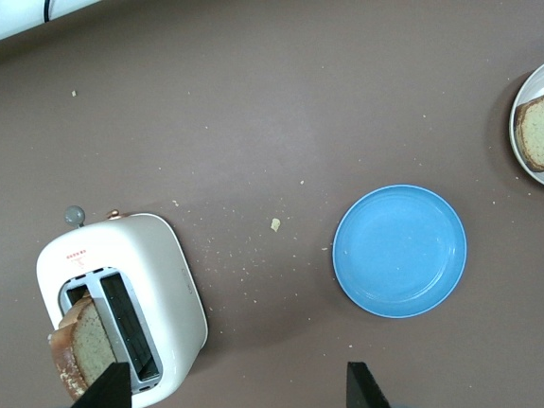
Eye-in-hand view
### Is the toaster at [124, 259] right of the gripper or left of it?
Left.

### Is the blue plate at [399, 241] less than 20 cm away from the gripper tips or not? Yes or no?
No.

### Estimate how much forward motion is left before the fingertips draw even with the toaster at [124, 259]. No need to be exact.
Roughly 0.24 m ahead of the tips.

